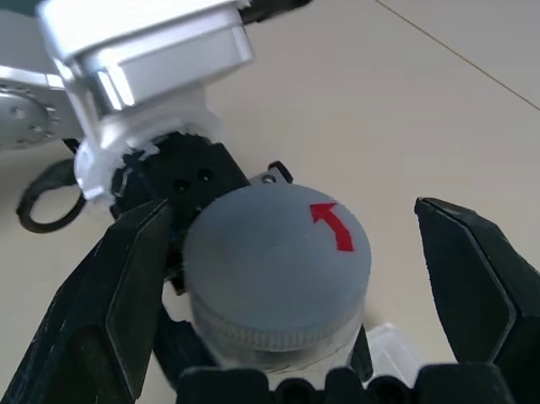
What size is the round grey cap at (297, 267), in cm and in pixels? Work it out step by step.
Actual span ≈ 4.8 cm
Endpoints: (184, 267), (369, 267)
Span in pixels = 369 − 184 = 185 px
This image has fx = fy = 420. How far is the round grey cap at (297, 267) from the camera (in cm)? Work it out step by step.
Distance from the camera = focal length × actual span ÷ span in pixels = 420 × 4.8 ÷ 185 = 10.9 cm
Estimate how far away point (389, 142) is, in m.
0.457
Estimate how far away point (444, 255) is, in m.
0.108
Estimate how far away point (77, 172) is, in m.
0.161
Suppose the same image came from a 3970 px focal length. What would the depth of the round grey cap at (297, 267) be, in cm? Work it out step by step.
Distance from the camera = focal length × actual span ÷ span in pixels = 3970 × 4.8 ÷ 185 = 103.0 cm
